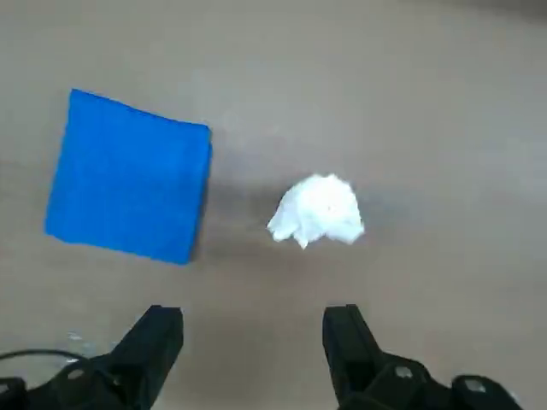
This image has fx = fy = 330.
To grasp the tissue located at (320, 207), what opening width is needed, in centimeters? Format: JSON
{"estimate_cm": 11.4}
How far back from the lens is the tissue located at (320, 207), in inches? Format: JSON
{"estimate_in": 17.0}
